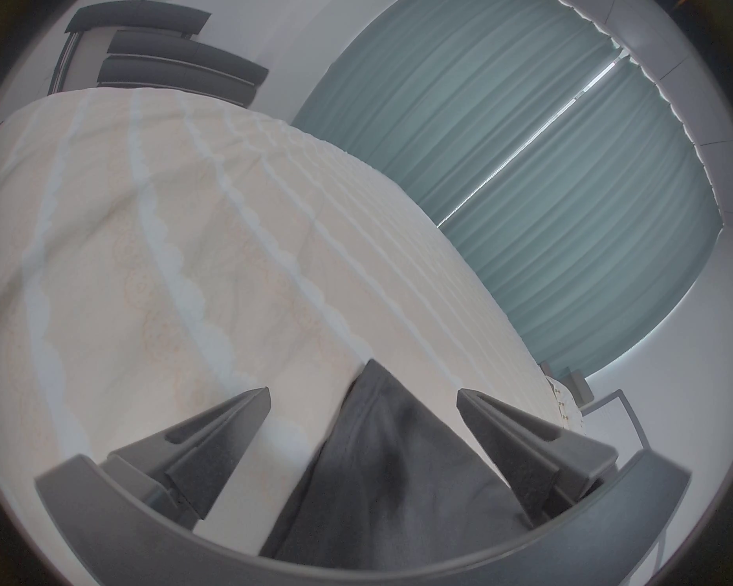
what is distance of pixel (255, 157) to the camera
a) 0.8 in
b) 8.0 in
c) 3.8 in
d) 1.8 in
b)
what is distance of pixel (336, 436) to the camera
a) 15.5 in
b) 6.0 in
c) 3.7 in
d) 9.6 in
c)
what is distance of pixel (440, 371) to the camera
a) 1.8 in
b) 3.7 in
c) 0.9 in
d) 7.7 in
d)
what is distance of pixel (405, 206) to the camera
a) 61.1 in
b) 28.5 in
b)
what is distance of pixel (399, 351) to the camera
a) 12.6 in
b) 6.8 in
b)
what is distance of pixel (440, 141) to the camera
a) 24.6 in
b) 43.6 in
b)
